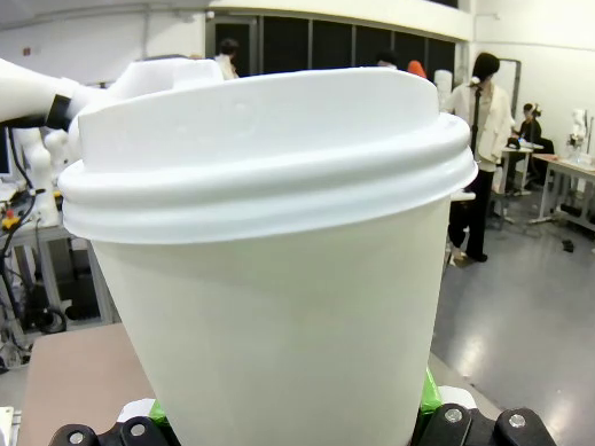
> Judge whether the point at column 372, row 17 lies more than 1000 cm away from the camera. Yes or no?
No.
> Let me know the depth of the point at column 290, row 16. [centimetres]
599.7 cm.
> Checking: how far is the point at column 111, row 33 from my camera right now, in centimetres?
530.4 cm.
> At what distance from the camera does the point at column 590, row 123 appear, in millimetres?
4606 mm.
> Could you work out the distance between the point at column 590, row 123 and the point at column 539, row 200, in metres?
1.401 m.
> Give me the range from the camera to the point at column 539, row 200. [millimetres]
5422 mm.
